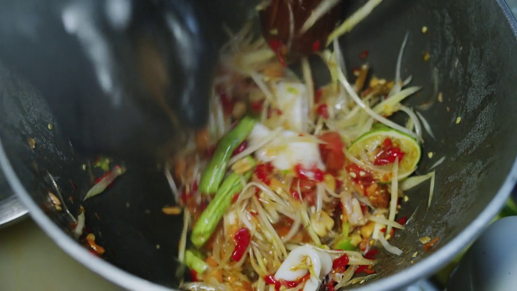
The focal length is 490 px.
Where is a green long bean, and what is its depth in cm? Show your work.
Position in the image: (223, 156)
Edge pixels: (201, 192), (248, 117)
Span in the image = √((248 − 201)² + (192 − 117)²) = 89 px
Real span ≈ 5.0 cm
Depth = focal length × real span ÷ span in the image = 490 × 5.0 ÷ 89 = 27.5 cm
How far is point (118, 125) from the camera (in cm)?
24.8
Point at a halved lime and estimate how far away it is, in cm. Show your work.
Position in the image: (376, 145)
Edge pixels: (352, 143), (419, 160)
Span in the image = √((419 − 352)² + (160 − 143)²) = 69 px
Real span ≈ 3.8 cm
Depth = focal length × real span ÷ span in the image = 490 × 3.8 ÷ 69 = 27.0 cm
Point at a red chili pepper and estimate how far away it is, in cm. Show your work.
Position in the image: (241, 243)
Edge pixels: (236, 261), (245, 228)
Span in the image = √((245 − 236)² + (261 − 228)²) = 34 px
Real span ≈ 1.8 cm
Depth = focal length × real span ÷ span in the image = 490 × 1.8 ÷ 34 = 25.9 cm
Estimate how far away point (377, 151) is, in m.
0.27
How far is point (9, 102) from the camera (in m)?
0.20
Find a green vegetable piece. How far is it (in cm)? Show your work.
Position in the image: (217, 208)
Edge pixels: (193, 243), (253, 165)
Span in the image = √((253 − 193)² + (243 − 165)²) = 98 px
Real span ≈ 5.3 cm
Depth = focal length × real span ÷ span in the image = 490 × 5.3 ÷ 98 = 26.5 cm
